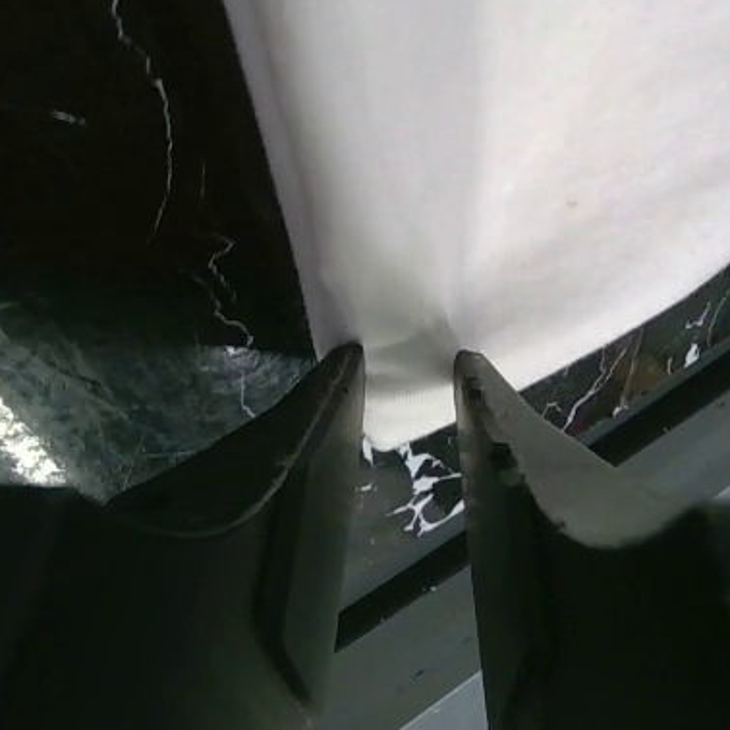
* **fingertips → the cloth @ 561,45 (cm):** 7
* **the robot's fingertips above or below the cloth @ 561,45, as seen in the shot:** below
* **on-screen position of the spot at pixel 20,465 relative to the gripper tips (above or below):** below
